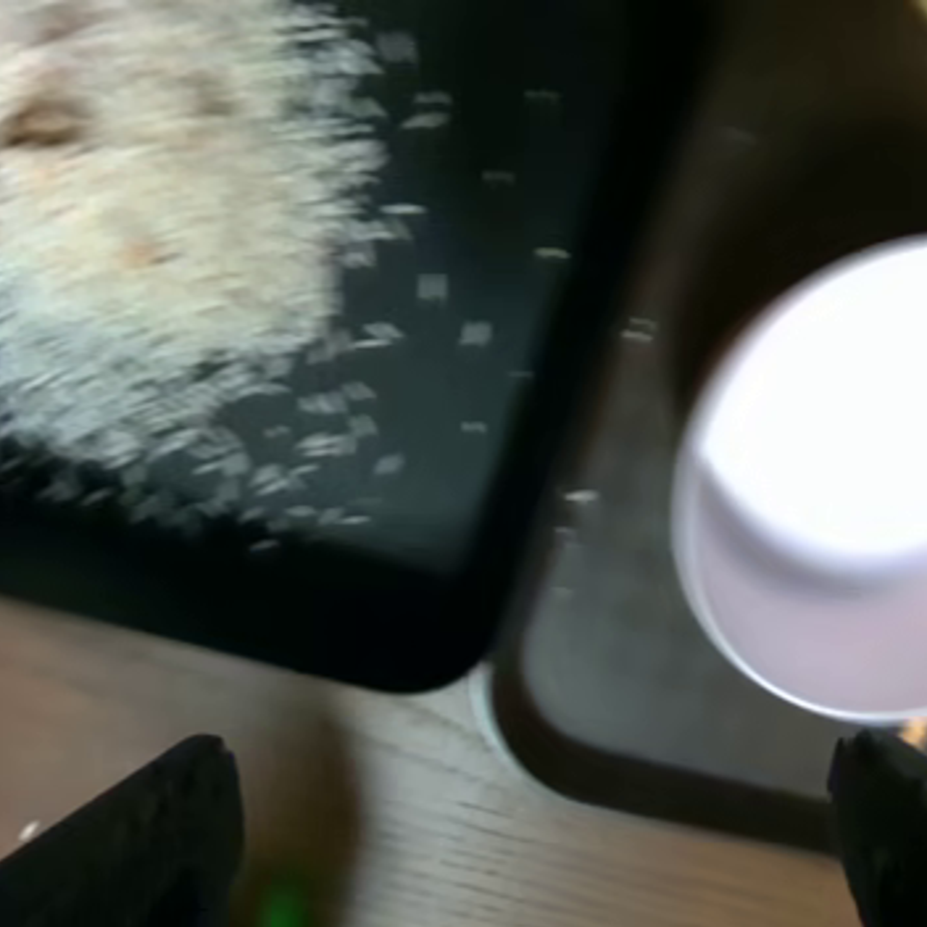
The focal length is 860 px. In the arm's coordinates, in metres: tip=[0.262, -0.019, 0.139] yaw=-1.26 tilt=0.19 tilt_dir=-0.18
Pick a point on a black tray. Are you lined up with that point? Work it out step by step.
Black tray: pixel (356, 601)
Where the gripper would land: (480, 444)
Gap right in the image ≈ -0.035 m
Gap up in the image ≈ -0.044 m
Image right, in the arm's axes = (cos(yaw), sin(yaw)) = (cos(-1.26), sin(-1.26)) = (0.306, -0.952)
Image up, in the arm's axes = (-sin(yaw), cos(yaw)) = (0.952, 0.306)
Move = gap right · image right + gap up · image up = -0.035 · (0.306, -0.952) + (-0.044) · (0.952, 0.306) = (-0.053, 0.020) m
New position = tip + move = (0.262, -0.019) + (-0.053, 0.020) = (0.209, 0.001) m
Length of the move = √((-0.053)² + 0.020²) = 0.057 m
Lined up (within 0.02 m)? 0.057 ≥ 0.02, so no
